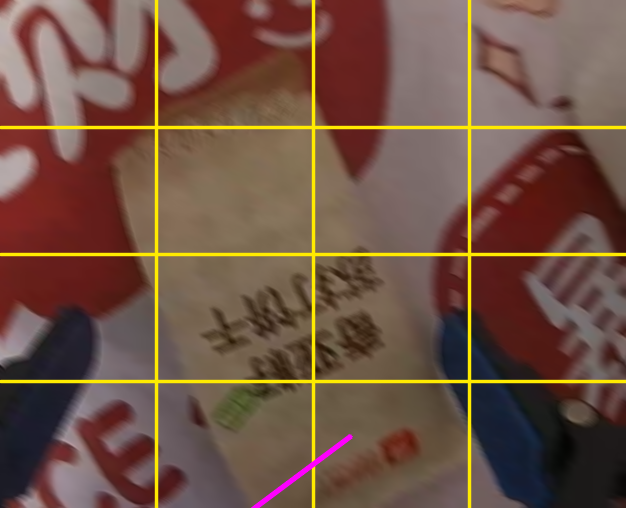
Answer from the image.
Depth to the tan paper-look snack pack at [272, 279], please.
0.113m
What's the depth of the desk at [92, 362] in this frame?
0.107m
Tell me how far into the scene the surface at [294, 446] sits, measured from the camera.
0.108m
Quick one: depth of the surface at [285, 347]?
0.111m
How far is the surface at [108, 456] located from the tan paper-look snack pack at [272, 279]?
0.070m
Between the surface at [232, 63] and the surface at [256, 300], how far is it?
0.073m
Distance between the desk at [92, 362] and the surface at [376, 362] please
0.071m
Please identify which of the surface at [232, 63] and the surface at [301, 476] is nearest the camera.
the surface at [301, 476]
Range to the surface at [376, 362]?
0.113m
